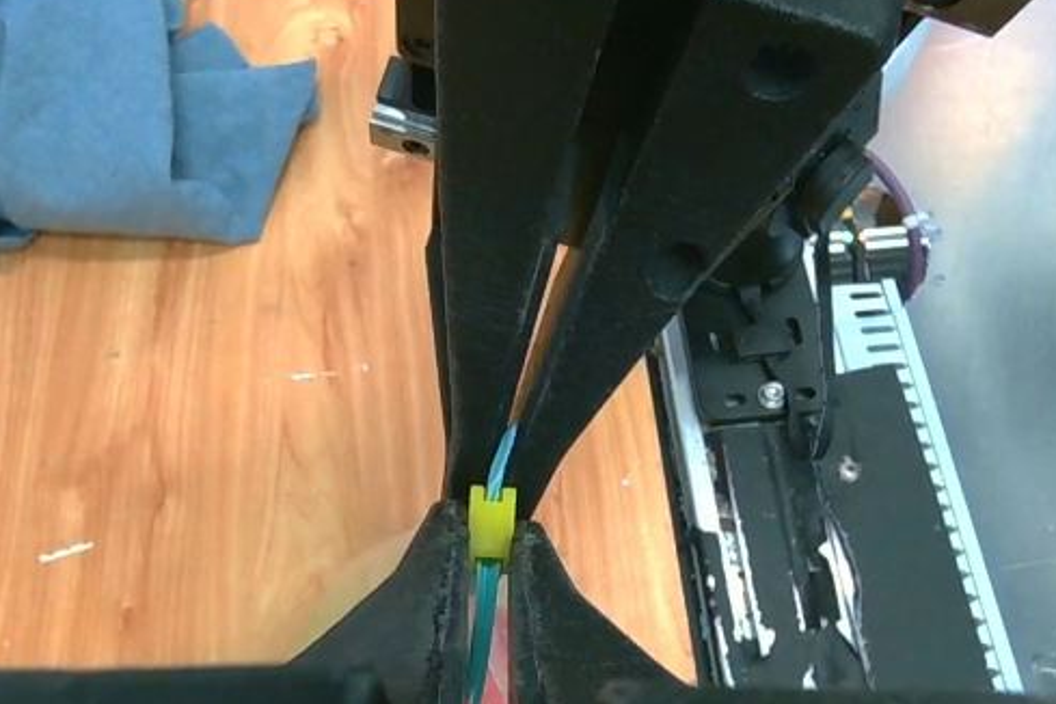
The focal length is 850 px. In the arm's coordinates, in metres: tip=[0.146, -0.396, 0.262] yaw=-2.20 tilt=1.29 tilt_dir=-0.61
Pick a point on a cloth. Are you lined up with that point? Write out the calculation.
Cloth: at (33, 93)
Where the gripper would land if it went straight down: (490, 531)
Gap right in the image: about -0.254 m
Gap up in the image: about 0.281 m
Image right, in the arm's axes = (cos(yaw), sin(yaw)) = (cos(-2.20), sin(-2.20)) = (-0.589, -0.808)
Image up, in the arm's axes = (-sin(yaw), cos(yaw)) = (0.808, -0.589)
Move = gap right * image right + gap up * image up = -0.254 * (-0.589, -0.808) + 0.281 * (0.808, -0.589) = (0.377, 0.040) m
New position = tip + move = (0.146, -0.396) + (0.377, 0.040) = (0.523, -0.356) m
Distance to move = sqrt(0.377^2 + 0.040^2) = 0.379 m
Lined up (within 0.02 m)? 0.379 >= 0.02, so no
